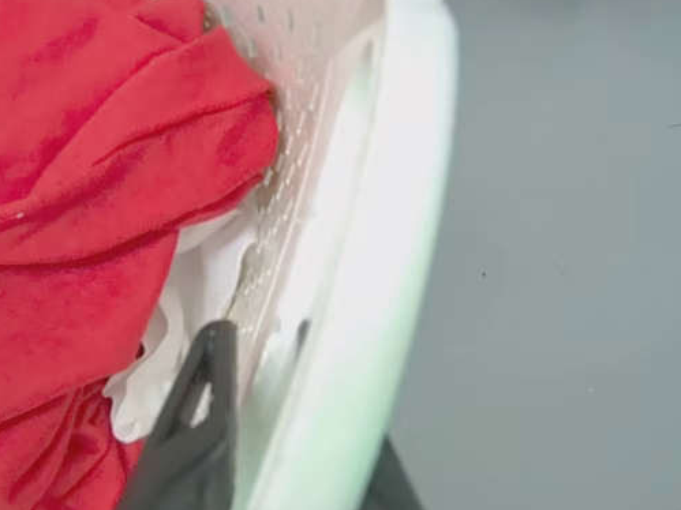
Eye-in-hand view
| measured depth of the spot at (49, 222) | 17.1 cm |
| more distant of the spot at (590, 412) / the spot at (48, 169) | The spot at (590, 412) |
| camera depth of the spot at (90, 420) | 18.6 cm |
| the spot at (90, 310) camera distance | 17.7 cm |
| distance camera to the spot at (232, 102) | 18.6 cm |
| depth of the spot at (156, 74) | 17.5 cm |
